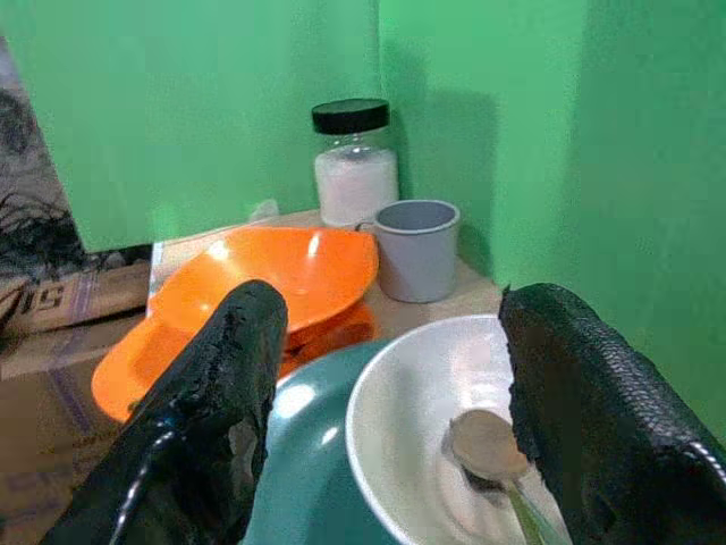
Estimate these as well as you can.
From this vantage point, how far off is the spoon at [488, 449], in centimeters? Just the number.
26.5
Order the surface at [659, 192] and the surface at [387, 477] by distance to the camera: which is closest?
surface at [387, 477]
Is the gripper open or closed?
It is open.
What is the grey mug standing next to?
The grey mug is next to a jar with a black lid.
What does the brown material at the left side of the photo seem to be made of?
It seems to be made of cardboard.
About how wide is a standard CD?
A standard CD is about 12 centimetres wide.
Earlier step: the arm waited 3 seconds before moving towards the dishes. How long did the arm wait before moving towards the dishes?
The arm waited 3 seconds.
